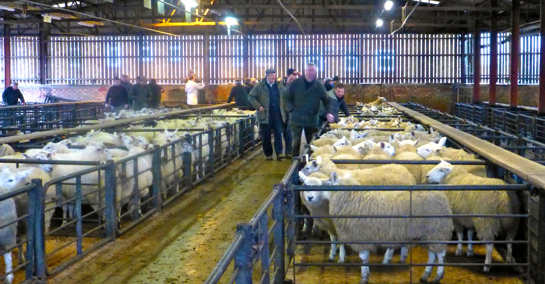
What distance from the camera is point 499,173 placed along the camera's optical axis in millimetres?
5549

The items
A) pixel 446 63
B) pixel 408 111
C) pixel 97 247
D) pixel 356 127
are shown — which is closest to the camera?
pixel 97 247

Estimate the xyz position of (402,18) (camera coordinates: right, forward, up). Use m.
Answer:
(4.15, 18.62, 3.96)

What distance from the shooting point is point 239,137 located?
12502 mm

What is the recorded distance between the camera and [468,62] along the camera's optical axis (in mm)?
25637

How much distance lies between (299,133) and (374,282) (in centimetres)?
462

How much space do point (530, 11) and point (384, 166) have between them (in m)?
18.1

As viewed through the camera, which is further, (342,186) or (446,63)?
(446,63)

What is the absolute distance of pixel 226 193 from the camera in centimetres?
869

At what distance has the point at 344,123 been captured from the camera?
34.3 feet

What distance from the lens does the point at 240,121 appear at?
12.3 m

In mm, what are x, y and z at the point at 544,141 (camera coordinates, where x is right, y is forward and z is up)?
(5468, 11705, 3)

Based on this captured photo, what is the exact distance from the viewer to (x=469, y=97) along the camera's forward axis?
2348cm

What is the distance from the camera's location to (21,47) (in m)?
26.7

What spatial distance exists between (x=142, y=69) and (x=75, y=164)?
2107cm

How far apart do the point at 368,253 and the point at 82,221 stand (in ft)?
12.1

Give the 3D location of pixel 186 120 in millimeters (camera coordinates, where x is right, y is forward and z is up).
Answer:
(-1728, 11739, 433)

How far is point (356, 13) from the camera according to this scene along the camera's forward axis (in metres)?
24.3

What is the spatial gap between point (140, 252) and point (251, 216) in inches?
71.3

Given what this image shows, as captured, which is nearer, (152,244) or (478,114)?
(152,244)

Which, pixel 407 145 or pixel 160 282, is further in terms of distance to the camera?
pixel 407 145

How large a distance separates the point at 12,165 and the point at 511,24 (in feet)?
47.7

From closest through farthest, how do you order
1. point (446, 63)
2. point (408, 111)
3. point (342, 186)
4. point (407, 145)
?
point (342, 186), point (407, 145), point (408, 111), point (446, 63)
